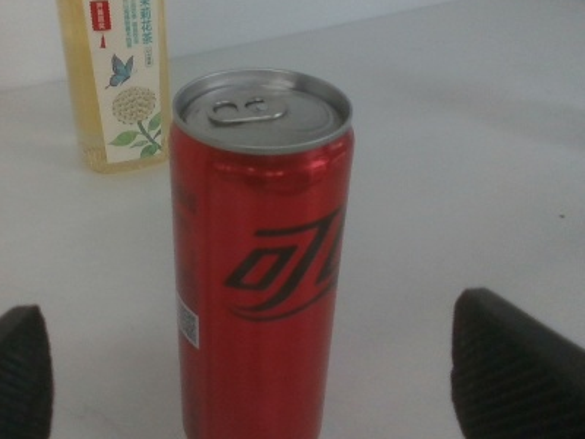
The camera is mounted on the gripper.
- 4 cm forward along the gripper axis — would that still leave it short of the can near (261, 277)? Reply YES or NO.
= YES
